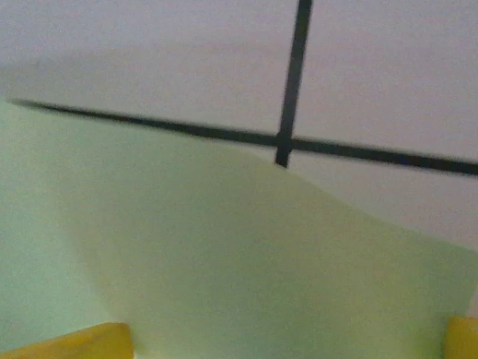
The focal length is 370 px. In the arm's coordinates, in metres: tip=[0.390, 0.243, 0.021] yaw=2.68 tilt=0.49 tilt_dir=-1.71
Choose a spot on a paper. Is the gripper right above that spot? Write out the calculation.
Paper: at (273, 303)
Spot straight below the gripper: (289, 329)
Error right in the image ~ -0.004 m
Error up in the image ~ 0.007 m
Image right, in the arm's axes = (cos(yaw), sin(yaw)) = (cos(2.68), sin(2.68)) = (-0.895, 0.445)
Image up, in the arm's axes = (-sin(yaw), cos(yaw)) = (-0.445, -0.895)
Move = error right * image right + error up * image up = -0.004 * (-0.895, 0.445) + 0.007 * (-0.445, -0.895) = (0.000, -0.008) m
Target = tip + move = (0.390, 0.243) + (0.000, -0.008) = (0.390, 0.235) m
Length of the move = sqrt(0.000**2 + (-0.008)**2) = 0.008 m
Lined up (within 0.02 m)? 0.008 < 0.02, so yes
